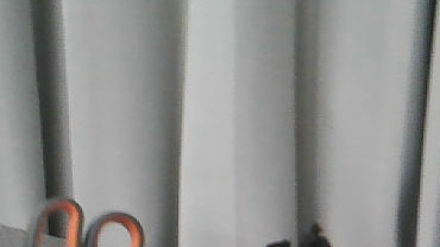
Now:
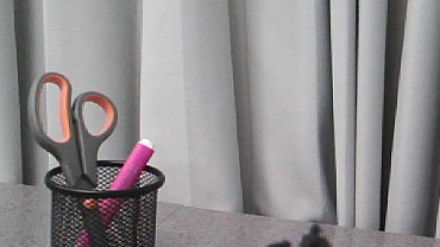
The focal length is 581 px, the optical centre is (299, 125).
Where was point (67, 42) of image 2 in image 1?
[92, 81]
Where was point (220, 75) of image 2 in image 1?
[277, 134]
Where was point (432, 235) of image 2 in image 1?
out of view
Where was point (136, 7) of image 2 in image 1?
[176, 36]
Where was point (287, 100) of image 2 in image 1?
[359, 164]
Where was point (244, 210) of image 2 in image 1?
out of view
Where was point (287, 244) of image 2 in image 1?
on the gripper
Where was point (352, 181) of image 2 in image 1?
out of view
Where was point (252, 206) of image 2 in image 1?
out of view
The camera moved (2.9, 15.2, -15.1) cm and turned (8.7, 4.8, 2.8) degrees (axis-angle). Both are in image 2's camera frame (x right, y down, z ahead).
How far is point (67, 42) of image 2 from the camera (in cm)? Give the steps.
Match in image 1: (92, 81)
Lens distortion: small
Corrected for the turn = (92, 81) rotated by (-8.7, -4.8, -2.8) degrees = (35, 181)
Parallax in y = 181 - 42 = 139 px
Pixels from centre = 181 - 125 = 56 px
Depth = (focal length · move down - pixels from centre · move ahead) / parallax = (581 · 15.2 - 56 · (-15.1)) / 139 = (8831.2 - (-845.6)) / 139 = 9676.8 / 139 = 69.6 cm
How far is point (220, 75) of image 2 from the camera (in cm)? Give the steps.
Match in image 1: (277, 134)
Lens distortion: small
Corrected for the turn = (277, 134) rotated by (-8.7, -4.8, -2.8) degrees = (230, 226)
Parallax in y = 226 - 75 = 151 px
Pixels from centre = 226 - 125 = 101 px
Depth = (focal length · move down - pixels from centre · move ahead) / parallax = (581 · 15.2 - 101 · (-15.1)) / 151 = (8831.2 - (-1525.1)) / 151 = 10356.3 / 151 = 68.6 cm
